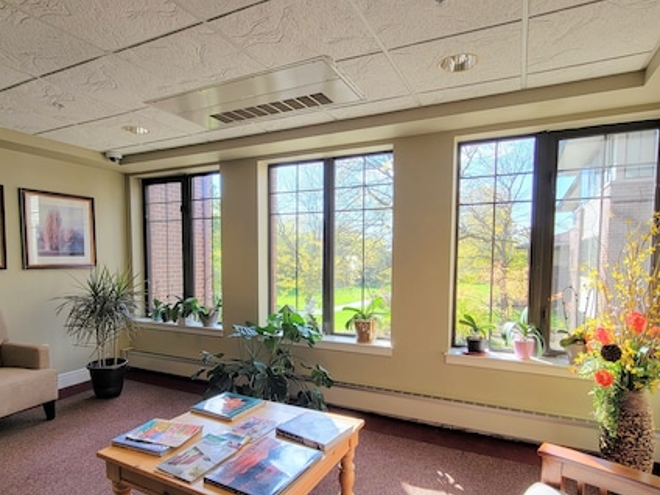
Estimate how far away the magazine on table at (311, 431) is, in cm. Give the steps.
Edge pixels: (276, 430), (354, 425)
Real size ≈ 38.3 cm
Size in the image = √((354 − 276)² + (430 − 425)²) = 78 px
Focal length ≈ 400 px
Depth = focal length × real size ÷ size in the image = 400 × 38.3 ÷ 78 = 196.4 cm
